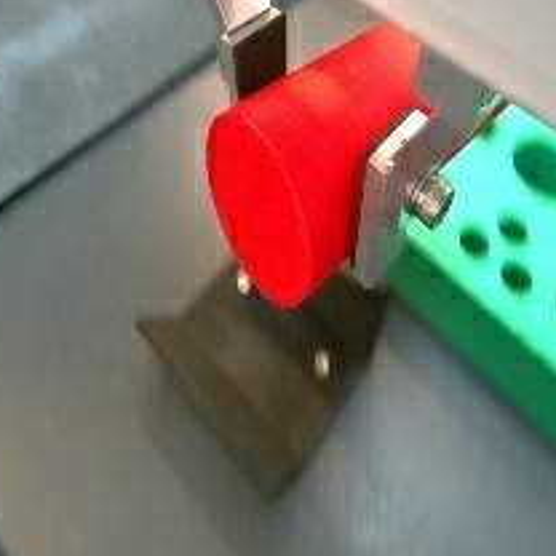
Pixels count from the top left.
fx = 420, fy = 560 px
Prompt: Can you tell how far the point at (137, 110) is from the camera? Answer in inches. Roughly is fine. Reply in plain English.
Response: Along the camera's viewing axis, the point at (137, 110) is 16 in out.

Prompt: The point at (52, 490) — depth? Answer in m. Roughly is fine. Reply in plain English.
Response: The point at (52, 490) lies at roughly 0.26 m from the camera.

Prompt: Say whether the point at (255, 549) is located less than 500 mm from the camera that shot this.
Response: yes

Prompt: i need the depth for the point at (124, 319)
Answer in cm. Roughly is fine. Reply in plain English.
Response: From the lens, the point at (124, 319) is about 31 cm away.

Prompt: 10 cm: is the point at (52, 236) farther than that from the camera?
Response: yes

